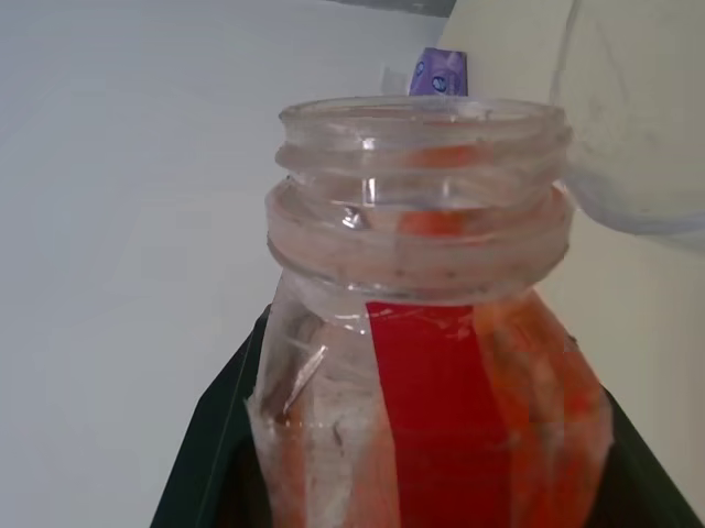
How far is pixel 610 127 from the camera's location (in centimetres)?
30.2

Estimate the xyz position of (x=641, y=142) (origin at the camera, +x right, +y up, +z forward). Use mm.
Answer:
(185, 79, 275)

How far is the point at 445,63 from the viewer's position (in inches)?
23.74

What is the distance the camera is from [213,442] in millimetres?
63

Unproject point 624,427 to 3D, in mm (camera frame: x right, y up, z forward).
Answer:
(45, -27, 72)

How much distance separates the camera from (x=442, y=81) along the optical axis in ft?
1.955

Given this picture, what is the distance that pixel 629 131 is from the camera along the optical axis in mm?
285

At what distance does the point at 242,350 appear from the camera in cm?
7.5

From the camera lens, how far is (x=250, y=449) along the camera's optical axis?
6.3 cm

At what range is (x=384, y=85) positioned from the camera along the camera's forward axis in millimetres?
635

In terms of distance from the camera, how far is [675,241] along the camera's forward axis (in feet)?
0.810
